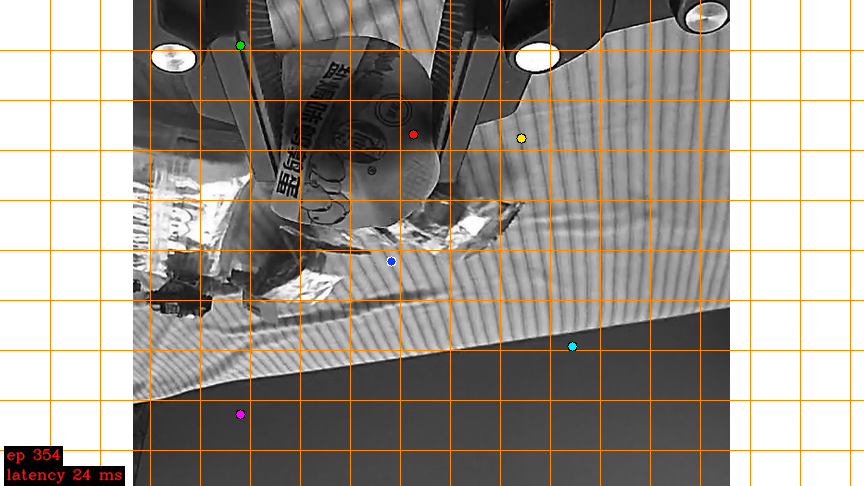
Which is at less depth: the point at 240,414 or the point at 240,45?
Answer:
The point at 240,45.
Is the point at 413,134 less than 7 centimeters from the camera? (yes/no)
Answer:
No.
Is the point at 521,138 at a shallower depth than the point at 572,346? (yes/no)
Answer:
Yes.
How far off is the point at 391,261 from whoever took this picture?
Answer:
35.9 centimeters.
